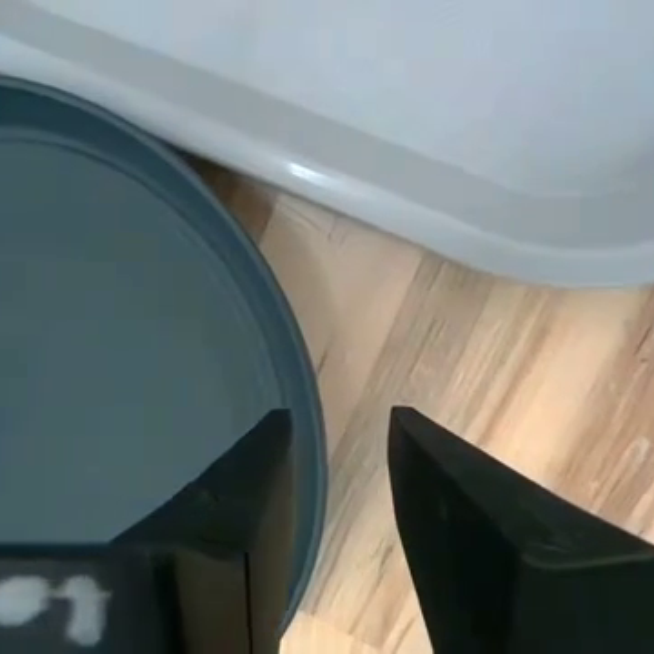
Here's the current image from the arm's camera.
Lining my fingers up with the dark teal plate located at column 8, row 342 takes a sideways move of 97 millimeters left.
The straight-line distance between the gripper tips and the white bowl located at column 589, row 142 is 99 millimeters.
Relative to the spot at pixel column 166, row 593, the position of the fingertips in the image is higher.
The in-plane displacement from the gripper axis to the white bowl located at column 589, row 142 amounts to 64 millimeters right and 50 millimeters up.
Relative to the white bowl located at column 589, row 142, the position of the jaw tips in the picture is lower.
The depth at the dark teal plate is 179 millimeters.
